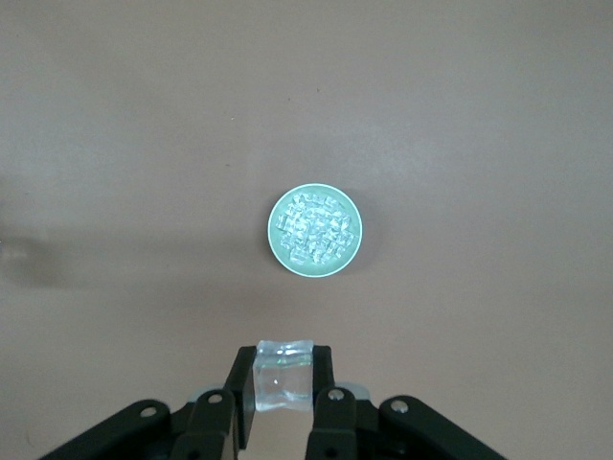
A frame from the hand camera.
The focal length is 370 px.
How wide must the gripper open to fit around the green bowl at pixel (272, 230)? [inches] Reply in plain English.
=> Edge to edge, the green bowl at pixel (272, 230) spans 5.4 in.
